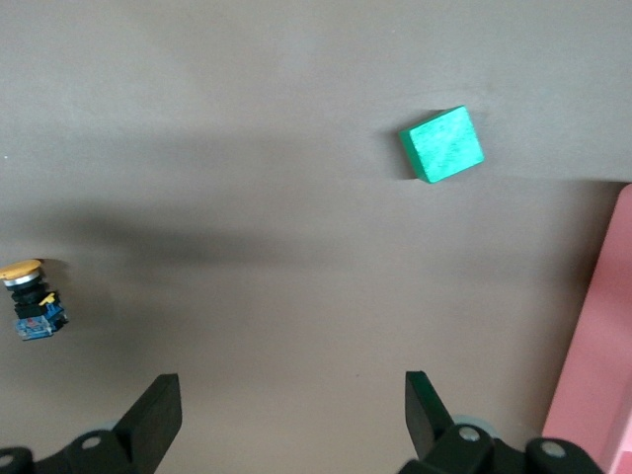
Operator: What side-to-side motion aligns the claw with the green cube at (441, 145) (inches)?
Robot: 4in to the right.
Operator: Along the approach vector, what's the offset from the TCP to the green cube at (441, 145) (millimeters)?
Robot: 160mm.
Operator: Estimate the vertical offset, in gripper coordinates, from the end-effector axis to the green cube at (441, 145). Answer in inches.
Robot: 5in up.
